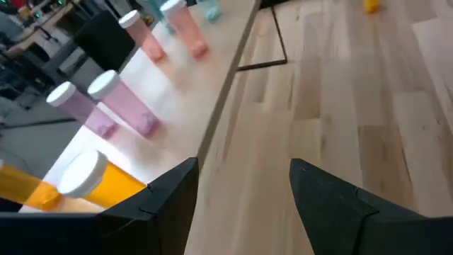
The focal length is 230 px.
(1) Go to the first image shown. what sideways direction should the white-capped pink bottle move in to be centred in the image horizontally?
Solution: right
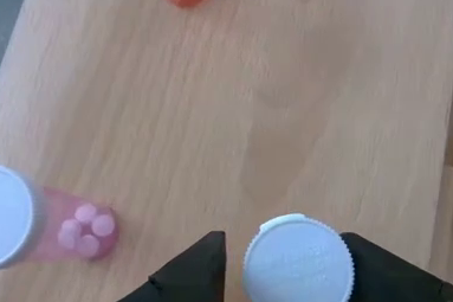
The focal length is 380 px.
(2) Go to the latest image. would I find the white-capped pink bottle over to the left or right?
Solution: left
